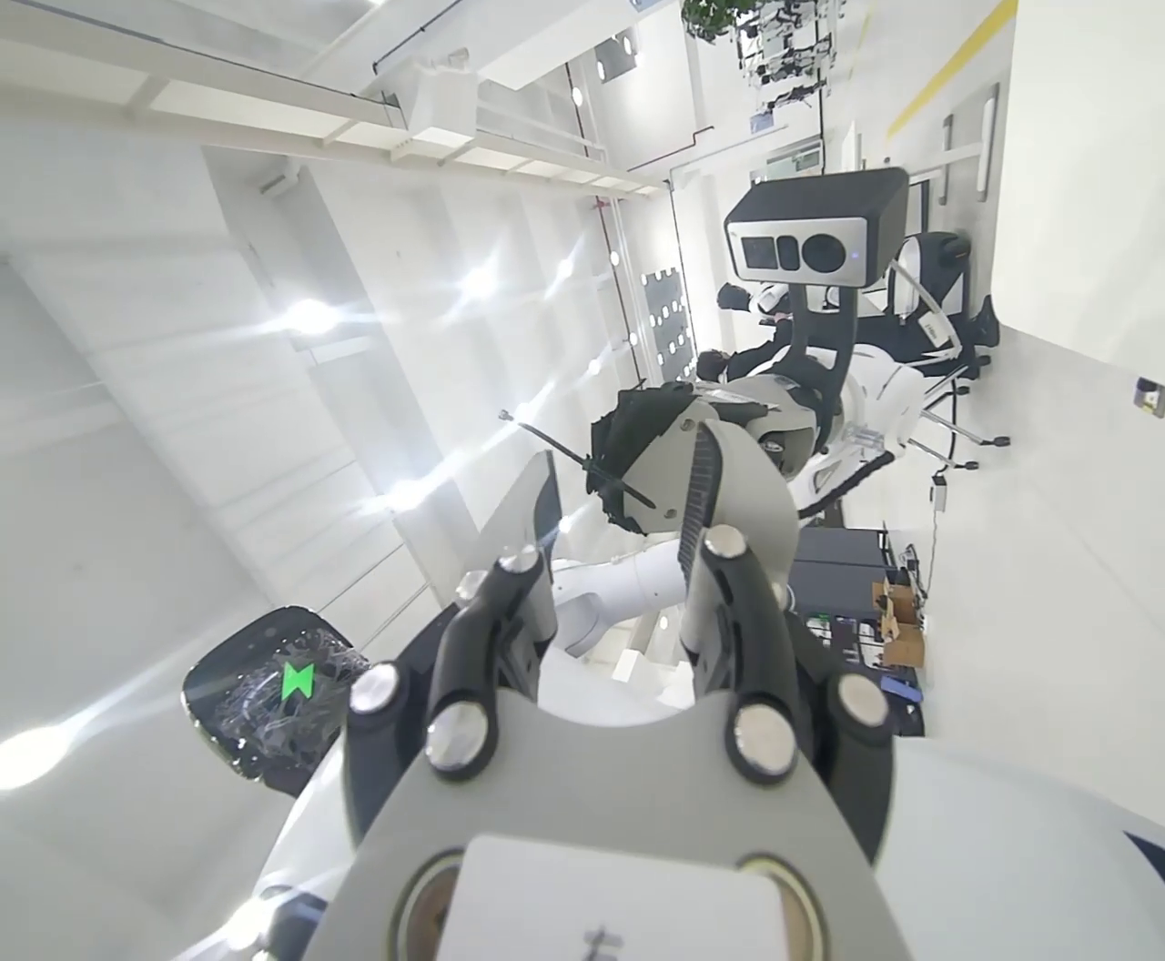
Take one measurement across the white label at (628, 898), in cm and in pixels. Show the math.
Actual size ~ 3.6 cm
Edges: (453, 898), (779, 898)
Size in the image = 779 - 453 = 326 px
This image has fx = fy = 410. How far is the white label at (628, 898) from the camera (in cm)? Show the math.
Distance = focal length * actual size / size in the image = 410 * 3.6 / 326 = 4.5 cm
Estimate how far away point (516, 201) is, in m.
5.888
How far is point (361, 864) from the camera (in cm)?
4.9
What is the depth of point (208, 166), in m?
3.778
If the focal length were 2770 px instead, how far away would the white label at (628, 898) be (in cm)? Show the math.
Distance = focal length * actual size / size in the image = 2770 * 3.6 / 326 = 30.6 cm
